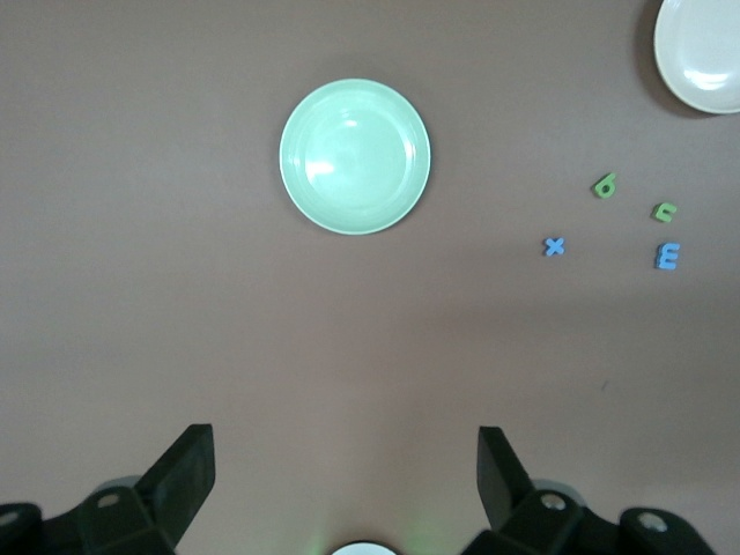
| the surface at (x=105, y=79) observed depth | 0.597 metres |
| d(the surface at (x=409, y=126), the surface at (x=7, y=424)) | 0.748 metres |
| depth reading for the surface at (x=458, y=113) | 0.606 metres |
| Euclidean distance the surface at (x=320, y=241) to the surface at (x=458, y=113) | 0.256 metres |
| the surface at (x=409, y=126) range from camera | 0.594 metres |
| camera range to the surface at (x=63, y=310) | 0.652 metres |
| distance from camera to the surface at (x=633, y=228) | 0.633 metres |
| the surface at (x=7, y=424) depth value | 0.682 metres |
